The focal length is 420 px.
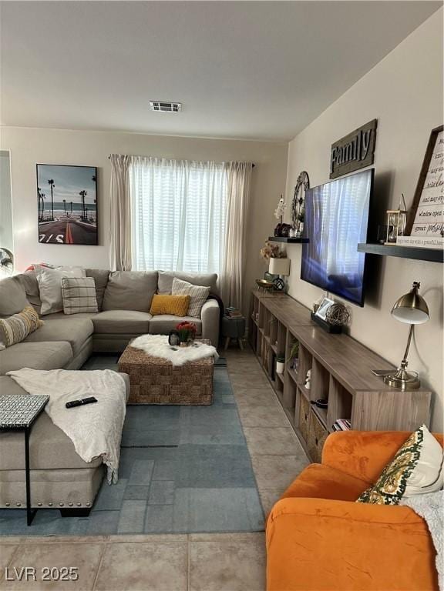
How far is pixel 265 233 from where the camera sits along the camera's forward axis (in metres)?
5.38

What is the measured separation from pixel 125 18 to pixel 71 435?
7.13 ft

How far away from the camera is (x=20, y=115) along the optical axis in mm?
4336

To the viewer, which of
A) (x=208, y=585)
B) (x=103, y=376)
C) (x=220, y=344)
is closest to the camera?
(x=208, y=585)

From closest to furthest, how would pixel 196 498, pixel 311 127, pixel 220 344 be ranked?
pixel 196 498, pixel 311 127, pixel 220 344

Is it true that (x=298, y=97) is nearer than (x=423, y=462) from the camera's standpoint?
No

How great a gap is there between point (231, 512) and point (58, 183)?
14.0 feet

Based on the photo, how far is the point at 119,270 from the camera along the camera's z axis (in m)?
5.16

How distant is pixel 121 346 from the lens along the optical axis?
4.45m

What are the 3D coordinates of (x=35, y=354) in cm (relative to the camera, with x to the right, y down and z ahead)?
(-139, 44, 314)

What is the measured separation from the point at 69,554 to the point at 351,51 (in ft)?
9.98

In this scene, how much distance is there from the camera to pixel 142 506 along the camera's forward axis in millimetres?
2154

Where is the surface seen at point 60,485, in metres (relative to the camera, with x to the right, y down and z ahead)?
(-0.78, 0.92, 2.03)

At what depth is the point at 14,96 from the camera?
3.69 m

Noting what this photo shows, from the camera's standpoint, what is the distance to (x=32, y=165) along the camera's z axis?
497cm

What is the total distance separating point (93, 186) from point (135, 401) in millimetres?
2883

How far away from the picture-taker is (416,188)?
212 centimetres

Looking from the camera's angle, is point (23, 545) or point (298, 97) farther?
point (298, 97)

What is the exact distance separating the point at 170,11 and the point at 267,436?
8.61ft

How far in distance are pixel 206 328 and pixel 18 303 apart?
1810 millimetres

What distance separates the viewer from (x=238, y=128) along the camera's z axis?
4.54m

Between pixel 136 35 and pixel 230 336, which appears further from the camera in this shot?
pixel 230 336

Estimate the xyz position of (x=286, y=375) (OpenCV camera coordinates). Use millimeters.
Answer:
(515, 644, 3375)
